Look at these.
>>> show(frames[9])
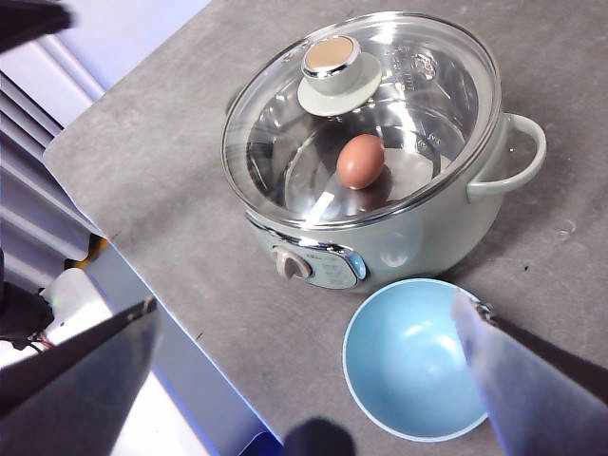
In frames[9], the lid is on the right.
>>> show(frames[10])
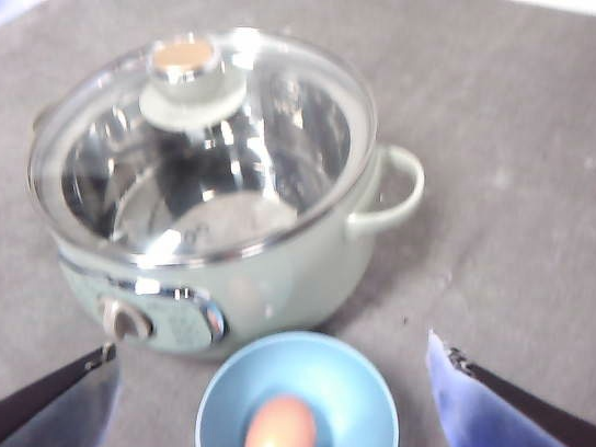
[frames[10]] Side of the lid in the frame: left.
